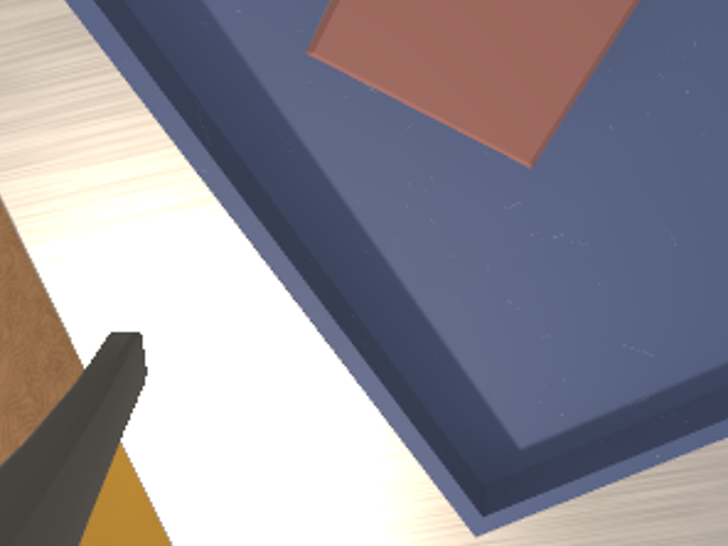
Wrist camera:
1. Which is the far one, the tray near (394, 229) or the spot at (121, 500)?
spot at (121, 500)
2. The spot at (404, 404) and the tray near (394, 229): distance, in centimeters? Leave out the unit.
5.5
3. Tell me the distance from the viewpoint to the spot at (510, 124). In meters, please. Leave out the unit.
0.237
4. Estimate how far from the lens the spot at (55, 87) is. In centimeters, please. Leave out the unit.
30.8
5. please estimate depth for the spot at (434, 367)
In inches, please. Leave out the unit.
13.4
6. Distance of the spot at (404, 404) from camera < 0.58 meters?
Yep
